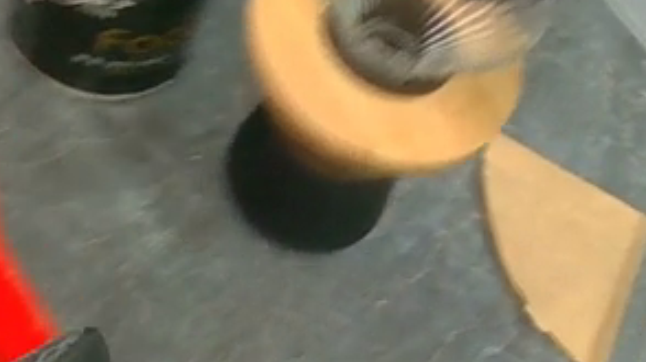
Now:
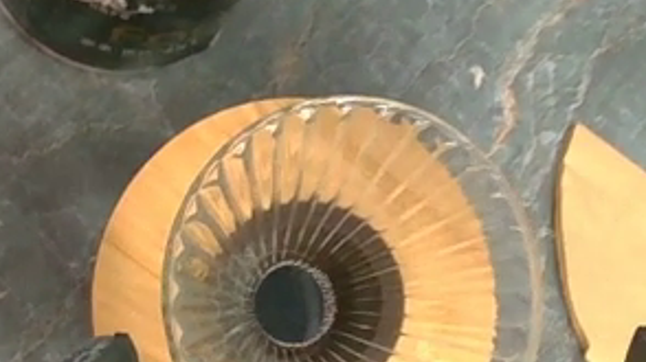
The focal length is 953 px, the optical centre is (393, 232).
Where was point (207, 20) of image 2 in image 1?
[173, 24]
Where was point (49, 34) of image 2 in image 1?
[51, 61]
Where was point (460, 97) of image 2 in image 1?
hidden
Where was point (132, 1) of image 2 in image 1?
out of view
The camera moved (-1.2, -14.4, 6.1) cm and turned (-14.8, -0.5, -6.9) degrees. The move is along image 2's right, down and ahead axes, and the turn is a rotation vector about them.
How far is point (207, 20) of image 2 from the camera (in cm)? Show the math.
Same point in image 1: (173, 24)
Lens distortion: small
Corrected for the turn = (173, 24) rotated by (14.8, 0.5, 6.9) degrees = (205, -283)
Disparity in y = -283 - 20 = -303 px
Pixels from centre = -283 - 232 = -515 px
Depth = (focal length * move down - pixels from centre * move ahead) / disparity = (953 * (-14.4) - (-515) * 6.1) / (-303) = (-13723.2 - (-3141.5)) / (-303) = -10581.7 / (-303) = 34.9 cm
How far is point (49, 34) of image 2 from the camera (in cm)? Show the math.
Same point in image 1: (51, 61)
Lens distortion: small
Corrected for the turn = (51, 61) rotated by (14.8, 0.5, 6.9) degrees = (70, -255)
Disparity in y = -255 - 34 = -289 px
Pixels from centre = -255 - 232 = -487 px
Depth = (focal length * move down - pixels from centre * move ahead) / disparity = (953 * (-14.4) - (-487) * 6.1) / (-289) = (-13723.2 - (-2970.7)) / (-289) = -10752.5 / (-289) = 37.2 cm
